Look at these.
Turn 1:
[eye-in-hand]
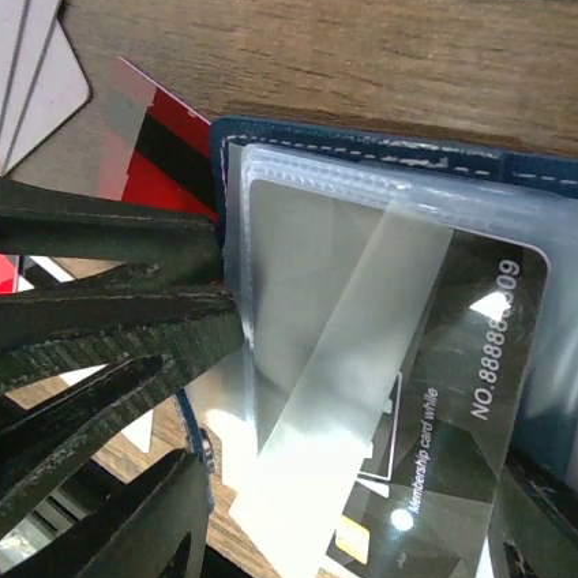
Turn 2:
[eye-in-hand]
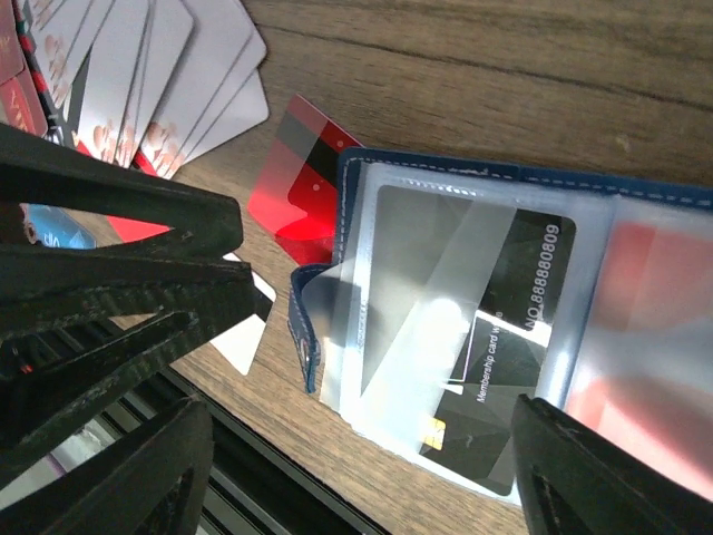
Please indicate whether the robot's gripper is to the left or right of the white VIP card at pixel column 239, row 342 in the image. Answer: Right.
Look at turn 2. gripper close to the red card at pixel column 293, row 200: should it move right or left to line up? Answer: Left.
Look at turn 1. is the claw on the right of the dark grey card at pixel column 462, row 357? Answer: No.
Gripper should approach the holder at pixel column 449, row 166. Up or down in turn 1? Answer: Up.
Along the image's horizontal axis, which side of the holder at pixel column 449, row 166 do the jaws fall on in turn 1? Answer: Left.
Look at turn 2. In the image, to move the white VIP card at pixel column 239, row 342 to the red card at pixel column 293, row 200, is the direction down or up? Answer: Up.
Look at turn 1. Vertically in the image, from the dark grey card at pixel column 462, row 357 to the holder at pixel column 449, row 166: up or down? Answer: Up.
